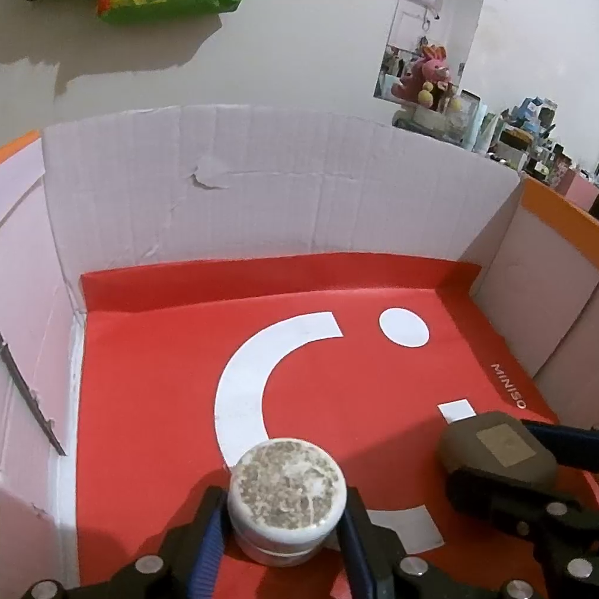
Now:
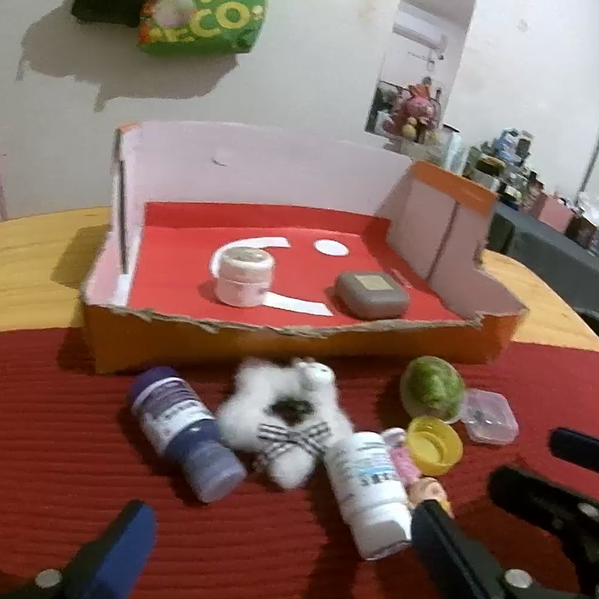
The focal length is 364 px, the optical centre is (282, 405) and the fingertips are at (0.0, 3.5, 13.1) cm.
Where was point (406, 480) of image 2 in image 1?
out of view
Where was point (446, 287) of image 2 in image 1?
[566, 401]
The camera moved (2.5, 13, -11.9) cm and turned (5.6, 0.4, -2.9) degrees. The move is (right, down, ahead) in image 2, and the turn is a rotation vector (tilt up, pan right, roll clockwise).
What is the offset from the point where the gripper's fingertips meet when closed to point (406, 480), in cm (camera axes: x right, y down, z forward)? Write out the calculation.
Match in image 1: out of view, so can't triangulate
Depth by eye: about 15.3 cm
Right of the camera: about 5.5 cm
Down from the camera: about 3.3 cm
From the fingertips = (right, down, depth) - fingertips = (5.5, 3.3, 15.3) - (0.0, 3.5, 13.1) = (5.5, -0.2, 2.2) cm
Between the fingers? no
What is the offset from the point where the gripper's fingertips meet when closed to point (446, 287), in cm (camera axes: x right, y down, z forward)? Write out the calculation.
Match in image 1: (566, 401)
Lens distortion: too large to triangulate
Depth by eye: about 29.4 cm
Right of the camera: about 14.9 cm
Down from the camera: about -10.7 cm
From the fingertips = (right, down, depth) - fingertips = (14.9, -10.7, 29.4) - (0.0, 3.5, 13.1) = (14.9, -14.2, 16.3) cm
Between the fingers? no
